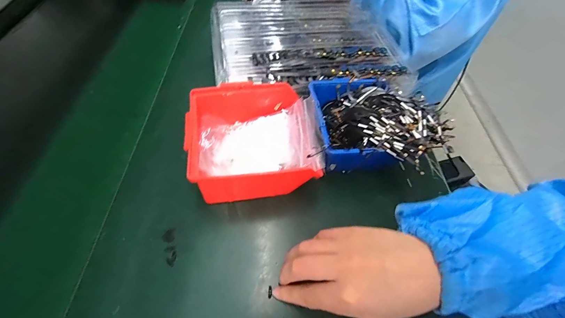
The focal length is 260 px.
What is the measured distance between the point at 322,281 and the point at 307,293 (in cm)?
1.9

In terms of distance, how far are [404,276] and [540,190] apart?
0.541 feet

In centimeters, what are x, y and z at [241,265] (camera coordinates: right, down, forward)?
(-6.6, 17.2, 41.3)

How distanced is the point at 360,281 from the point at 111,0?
141.0cm

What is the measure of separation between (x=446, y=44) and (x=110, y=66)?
1.937ft

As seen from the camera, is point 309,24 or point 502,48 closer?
point 309,24

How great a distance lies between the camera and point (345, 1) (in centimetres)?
46.7

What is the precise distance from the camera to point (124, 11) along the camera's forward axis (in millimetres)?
1093

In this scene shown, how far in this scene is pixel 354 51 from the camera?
0.385 m

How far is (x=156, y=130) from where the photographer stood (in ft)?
1.417

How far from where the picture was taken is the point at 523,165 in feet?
3.589

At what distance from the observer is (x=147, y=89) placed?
1.474 ft

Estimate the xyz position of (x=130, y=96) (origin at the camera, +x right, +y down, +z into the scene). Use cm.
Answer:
(-26.2, -10.7, 43.9)

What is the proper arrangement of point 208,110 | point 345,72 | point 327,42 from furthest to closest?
point 327,42 > point 345,72 > point 208,110

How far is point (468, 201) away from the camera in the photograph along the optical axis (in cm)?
20.4

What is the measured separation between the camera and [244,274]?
0.407 m

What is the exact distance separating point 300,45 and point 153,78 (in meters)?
0.268

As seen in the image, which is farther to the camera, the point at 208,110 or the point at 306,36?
the point at 306,36

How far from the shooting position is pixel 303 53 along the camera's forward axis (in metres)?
0.378

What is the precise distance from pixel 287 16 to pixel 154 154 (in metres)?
0.321

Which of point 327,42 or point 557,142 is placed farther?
point 557,142

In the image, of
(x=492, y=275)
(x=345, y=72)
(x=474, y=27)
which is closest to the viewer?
(x=492, y=275)

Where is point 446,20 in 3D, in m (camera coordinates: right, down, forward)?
(0.277, -0.234, 0.431)
